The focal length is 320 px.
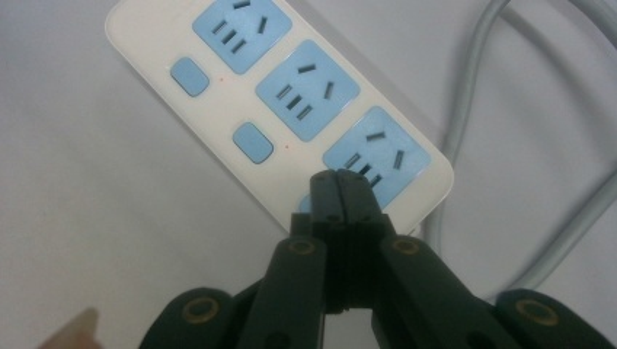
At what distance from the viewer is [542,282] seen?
0.155 meters

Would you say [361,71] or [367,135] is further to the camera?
[361,71]

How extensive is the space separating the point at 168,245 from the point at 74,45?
0.407ft

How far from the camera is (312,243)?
74mm

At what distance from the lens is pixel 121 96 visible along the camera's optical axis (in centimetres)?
17.3

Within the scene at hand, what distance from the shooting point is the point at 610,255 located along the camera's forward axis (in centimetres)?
15.4

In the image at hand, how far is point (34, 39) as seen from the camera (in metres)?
0.178

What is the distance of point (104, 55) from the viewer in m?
0.175

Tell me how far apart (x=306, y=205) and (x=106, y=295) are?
122 millimetres

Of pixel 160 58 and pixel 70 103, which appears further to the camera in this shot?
pixel 70 103

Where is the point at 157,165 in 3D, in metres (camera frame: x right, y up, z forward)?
(-0.081, 0.005, 0.170)

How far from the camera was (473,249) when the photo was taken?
158 mm

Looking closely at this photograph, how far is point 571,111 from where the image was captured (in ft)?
0.521

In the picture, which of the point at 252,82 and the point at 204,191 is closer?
the point at 252,82

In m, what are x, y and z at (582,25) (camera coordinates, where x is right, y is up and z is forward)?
(0.140, 0.076, 0.161)

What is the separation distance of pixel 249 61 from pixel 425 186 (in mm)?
94

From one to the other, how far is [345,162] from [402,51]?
74mm

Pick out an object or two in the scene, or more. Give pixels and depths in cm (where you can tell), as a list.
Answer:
- grey cable (464, 102)
- strip (219, 93): 14.0 cm
- end socket (374, 156): 13.4 cm
